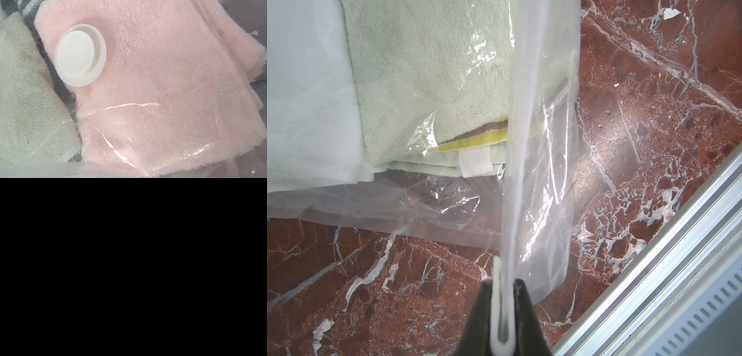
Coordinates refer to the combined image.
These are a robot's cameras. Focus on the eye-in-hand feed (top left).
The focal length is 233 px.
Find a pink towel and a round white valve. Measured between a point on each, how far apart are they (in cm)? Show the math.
Pink towel: at (151, 111), depth ≈ 16.8 cm
Round white valve: at (81, 56), depth ≈ 16.9 cm
Offset across the image ≈ 6.3 cm
Depth offset = 16.9 − 16.8 = 0.1 cm
Straight-line distance = √(offset across the image² + depth offset²) = √(6.3² + 0.1²) = 6.3 cm
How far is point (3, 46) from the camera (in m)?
0.237
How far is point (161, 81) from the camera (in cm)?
16.7
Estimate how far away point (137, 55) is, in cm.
17.2
